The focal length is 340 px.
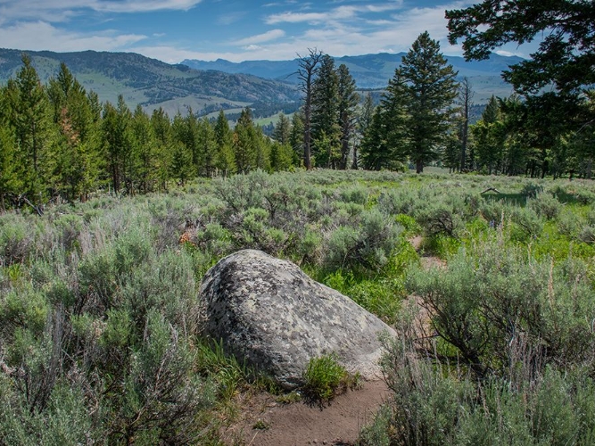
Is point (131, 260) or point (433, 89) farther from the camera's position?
point (433, 89)

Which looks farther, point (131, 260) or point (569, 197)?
point (569, 197)

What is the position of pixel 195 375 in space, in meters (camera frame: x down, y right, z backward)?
(1.15, -0.77, -2.52)

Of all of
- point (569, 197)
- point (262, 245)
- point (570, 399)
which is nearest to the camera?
point (570, 399)

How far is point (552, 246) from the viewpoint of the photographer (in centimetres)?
563

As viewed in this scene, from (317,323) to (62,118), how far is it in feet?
159

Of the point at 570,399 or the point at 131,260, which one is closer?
the point at 570,399

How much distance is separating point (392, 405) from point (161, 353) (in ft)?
5.23

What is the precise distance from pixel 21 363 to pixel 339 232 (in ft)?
13.7

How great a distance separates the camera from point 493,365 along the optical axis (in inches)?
103

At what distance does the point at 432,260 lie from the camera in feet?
19.3

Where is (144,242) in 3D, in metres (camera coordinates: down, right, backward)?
(0.20, -1.58, -3.43)

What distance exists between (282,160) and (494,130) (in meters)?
53.7

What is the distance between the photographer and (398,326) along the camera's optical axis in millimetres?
2798

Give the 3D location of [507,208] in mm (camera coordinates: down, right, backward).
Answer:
(-308, 4373, -7170)

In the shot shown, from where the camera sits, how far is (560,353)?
2.34 meters

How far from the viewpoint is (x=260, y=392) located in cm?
287

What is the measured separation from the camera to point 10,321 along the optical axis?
263cm

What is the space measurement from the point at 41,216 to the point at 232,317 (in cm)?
1182

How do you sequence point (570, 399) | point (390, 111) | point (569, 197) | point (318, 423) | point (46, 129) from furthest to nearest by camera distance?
point (390, 111) > point (46, 129) > point (569, 197) > point (318, 423) > point (570, 399)

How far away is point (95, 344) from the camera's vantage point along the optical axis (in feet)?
7.91

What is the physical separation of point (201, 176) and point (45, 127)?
121ft

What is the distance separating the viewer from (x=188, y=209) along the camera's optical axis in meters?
8.29
